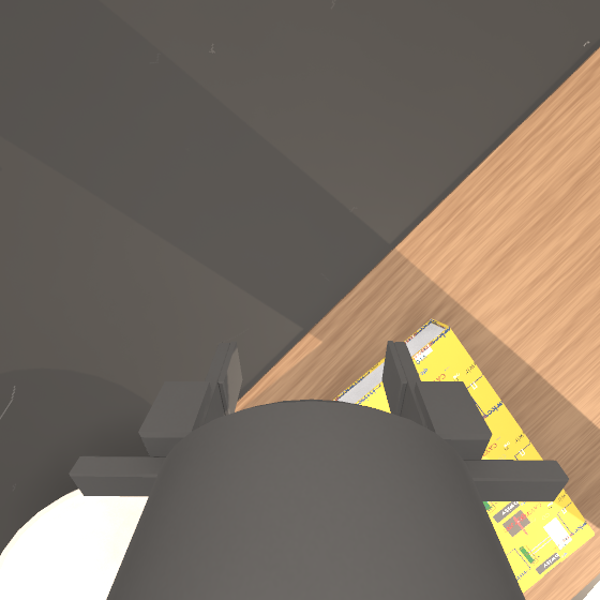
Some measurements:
Prompt: How far away does the spot at [27, 386] sit from the point where this was shot?
Response: 20.4 centimetres

Prompt: Tell me how far into the scene the spot at [380, 71] sits, measured from the camera.
Response: 19.9 centimetres

Prompt: What's the z-distance of the spot at [105, 345] from the camera?
Response: 20.6 centimetres

Prompt: The spot at [267, 41] — depth?
Response: 18.7 centimetres

Prompt: camera to the spot at [597, 554] distance pls
Response: 30.5 centimetres

